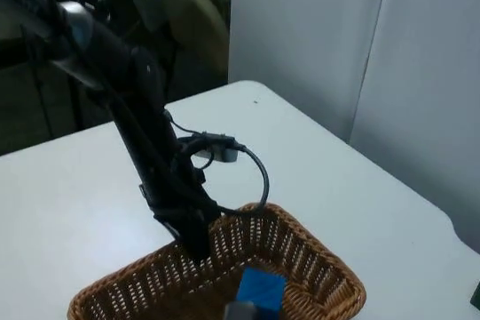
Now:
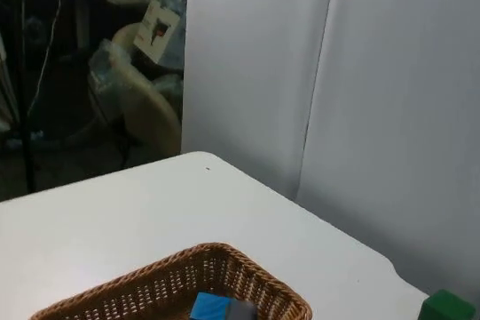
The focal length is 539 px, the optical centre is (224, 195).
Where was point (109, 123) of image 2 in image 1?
[154, 29]
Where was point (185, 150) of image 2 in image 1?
[233, 75]
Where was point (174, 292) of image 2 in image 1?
[219, 256]
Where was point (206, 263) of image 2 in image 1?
[253, 224]
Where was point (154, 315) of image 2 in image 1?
[199, 283]
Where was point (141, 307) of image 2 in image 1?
[185, 275]
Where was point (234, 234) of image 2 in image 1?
[283, 185]
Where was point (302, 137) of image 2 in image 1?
[363, 71]
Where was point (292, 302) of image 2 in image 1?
[344, 280]
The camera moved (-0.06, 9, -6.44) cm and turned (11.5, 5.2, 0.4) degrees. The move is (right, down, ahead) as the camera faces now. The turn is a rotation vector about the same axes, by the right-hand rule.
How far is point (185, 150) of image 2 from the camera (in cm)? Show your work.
Match in image 1: (233, 75)
Lens distortion: small
Corrected for the turn = (233, 75) rotated by (-11.5, -5.2, -0.4) degrees = (184, 185)
Parallax in y = 185 - 150 = 35 px
Pixels from centre = 185 - 195 = -10 px
Depth = (focal length × move down - pixels from centre × move ahead) / parallax = (539 × 9 - (-10) × (-6.44)) / 35 = (4851 - 64.4) / 35 = 4786.6 / 35 = 136.8 cm
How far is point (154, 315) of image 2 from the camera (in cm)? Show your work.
Match in image 1: (199, 283)
Lens distortion: small
Corrected for the turn = (199, 283) rotated by (-11.5, -5.2, -0.4) degrees = (148, 401)
Parallax in y = 401 - 315 = 86 px
Pixels from centre = 401 - 195 = 206 px
Depth = (focal length × move down - pixels from centre × move ahead) / parallax = (539 × 9 - 206 × (-6.44)) / 86 = (4851 - (-1326.64)) / 86 = 6177.64 / 86 = 71.8 cm
